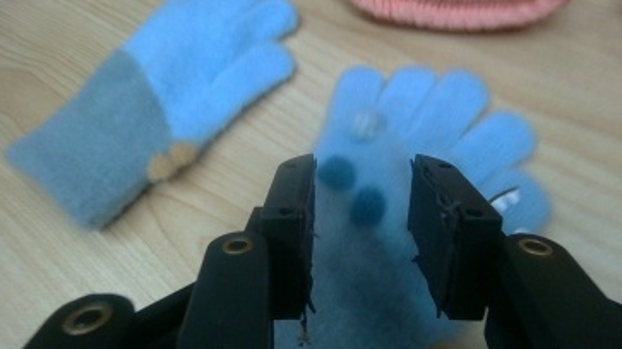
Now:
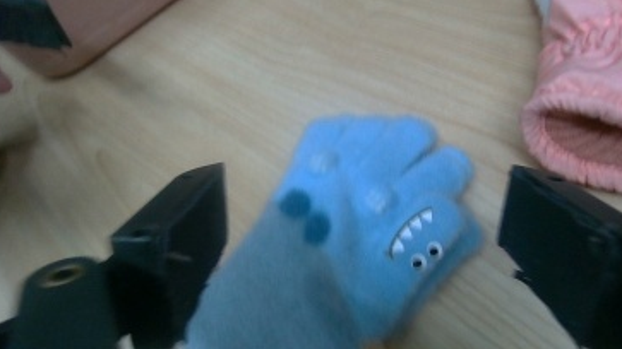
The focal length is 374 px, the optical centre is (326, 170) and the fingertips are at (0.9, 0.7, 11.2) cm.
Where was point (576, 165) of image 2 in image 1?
[382, 1]
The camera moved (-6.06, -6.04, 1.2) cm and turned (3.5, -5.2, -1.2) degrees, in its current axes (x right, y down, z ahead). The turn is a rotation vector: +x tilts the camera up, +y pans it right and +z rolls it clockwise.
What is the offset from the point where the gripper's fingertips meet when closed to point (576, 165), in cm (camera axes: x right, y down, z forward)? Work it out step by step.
Same point in image 1: (382, 1)
Lens distortion: small
With the camera's turn undone = (382, 1) rotated by (-3.5, 5.2, 1.2) degrees = (419, 27)
Disparity in x = 419 − 576 = -157 px
Pixels from centre = 419 − 326 = 93 px
Depth = (focal length × move right − pixels from centre × move ahead) / disparity = (374 × (-6.06) − 93 × 1.2) / (-157) = (-2266.44 − 111.6) / (-157) = -2378.04 / (-157) = 15.1 cm
Right of the camera = (x − centre x) × depth / focal length = (576 − 326) × 15.1 / 374 = 10.1 cm
Down from the camera = (y − centre y) × depth / focal length = (165 − 170) × 15.1 / 374 = -0.2 cm
From the fingertips = (right, down, depth) − fingertips = (10.1, -0.2, 15.1) − (0.9, 0.7, 11.2) = (9.2, -0.9, 3.9) cm
Between the fingers? no
